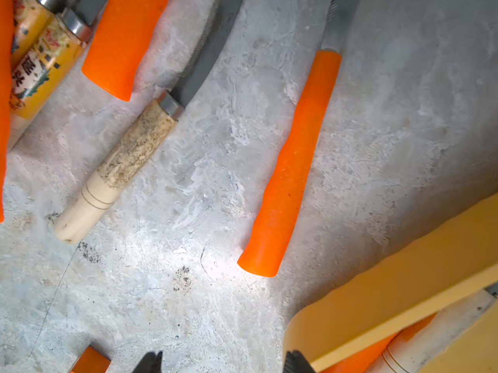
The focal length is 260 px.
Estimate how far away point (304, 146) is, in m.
0.17
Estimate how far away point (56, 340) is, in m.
0.28
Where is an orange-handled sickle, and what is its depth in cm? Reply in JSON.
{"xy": [261, 258], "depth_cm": 19.3}
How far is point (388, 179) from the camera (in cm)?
18.0
